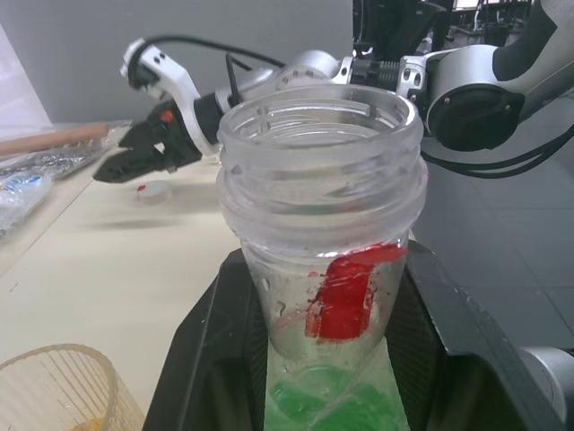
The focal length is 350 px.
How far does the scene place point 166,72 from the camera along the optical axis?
315 mm

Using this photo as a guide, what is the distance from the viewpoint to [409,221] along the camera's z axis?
2.39 inches

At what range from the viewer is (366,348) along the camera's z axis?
0.072m

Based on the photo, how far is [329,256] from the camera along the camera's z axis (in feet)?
0.190

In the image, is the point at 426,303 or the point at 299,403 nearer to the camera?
the point at 426,303

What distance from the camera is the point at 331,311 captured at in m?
0.063

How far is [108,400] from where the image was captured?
0.125 m

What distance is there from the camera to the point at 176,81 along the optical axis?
317mm

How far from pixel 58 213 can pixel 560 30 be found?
19.50 inches

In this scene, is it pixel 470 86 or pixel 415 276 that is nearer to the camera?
pixel 415 276

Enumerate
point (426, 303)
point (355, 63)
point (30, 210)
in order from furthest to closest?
point (30, 210)
point (355, 63)
point (426, 303)

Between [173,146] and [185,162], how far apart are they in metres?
0.021

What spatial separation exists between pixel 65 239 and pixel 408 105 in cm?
39.8

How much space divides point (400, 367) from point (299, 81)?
0.911ft

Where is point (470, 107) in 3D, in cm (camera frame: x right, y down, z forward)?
(14.5, -8.5, 27.8)

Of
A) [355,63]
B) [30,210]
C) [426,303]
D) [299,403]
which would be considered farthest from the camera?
[30,210]

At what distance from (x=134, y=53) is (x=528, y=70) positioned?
31.5 centimetres

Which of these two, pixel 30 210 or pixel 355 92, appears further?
pixel 30 210

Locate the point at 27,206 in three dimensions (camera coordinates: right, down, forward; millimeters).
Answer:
(-285, -10, 384)

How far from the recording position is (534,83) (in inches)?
9.99

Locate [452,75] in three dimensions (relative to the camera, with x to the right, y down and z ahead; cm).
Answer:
(13.4, -11.3, 28.4)

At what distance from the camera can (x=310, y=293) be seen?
62 mm
